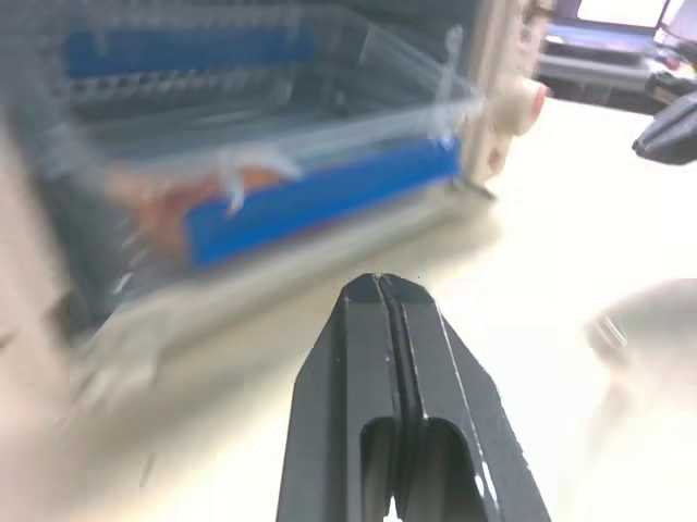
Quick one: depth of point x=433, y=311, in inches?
3.0 in.
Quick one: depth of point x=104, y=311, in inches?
6.6 in.
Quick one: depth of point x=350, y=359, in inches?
2.6 in.
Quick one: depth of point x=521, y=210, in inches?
12.4 in.
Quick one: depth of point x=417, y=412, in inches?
2.4 in.
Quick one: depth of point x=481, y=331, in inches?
8.4 in.
